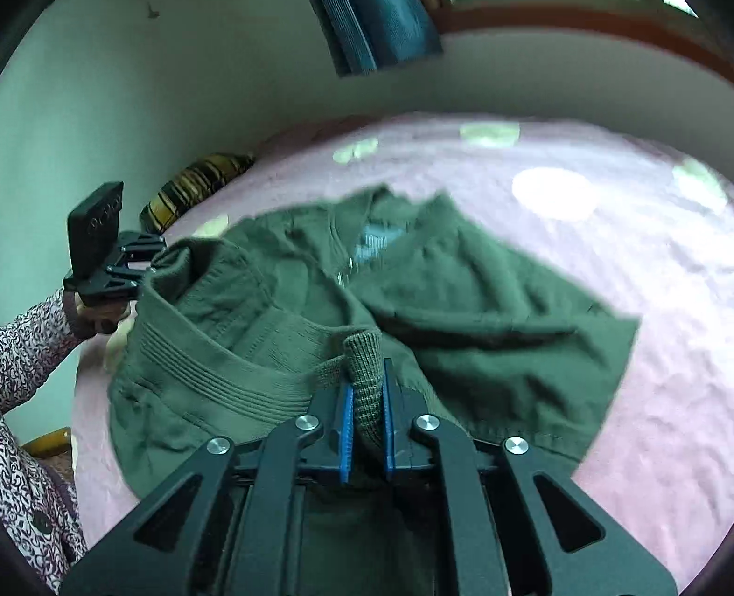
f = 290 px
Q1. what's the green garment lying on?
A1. a pink bed cover with pale dots

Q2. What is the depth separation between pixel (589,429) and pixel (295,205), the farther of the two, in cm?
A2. 30.4 cm

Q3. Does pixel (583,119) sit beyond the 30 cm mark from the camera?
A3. yes

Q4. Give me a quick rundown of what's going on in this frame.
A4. A green garment is bunched up on a pink bed cover with pale dots, and the gripper jaws in the foreground are at a ribbed part of it. On the left, someone in a patterned sleeve holds a second dark gripper device at the cloth. A striped cushion-like item sits near the wall behind.

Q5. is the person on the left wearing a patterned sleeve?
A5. yes, it's patterned

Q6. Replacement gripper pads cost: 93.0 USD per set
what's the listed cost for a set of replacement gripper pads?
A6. A set of replacement gripper pads costs 93.0 USD.

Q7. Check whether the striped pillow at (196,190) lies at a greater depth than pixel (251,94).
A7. no

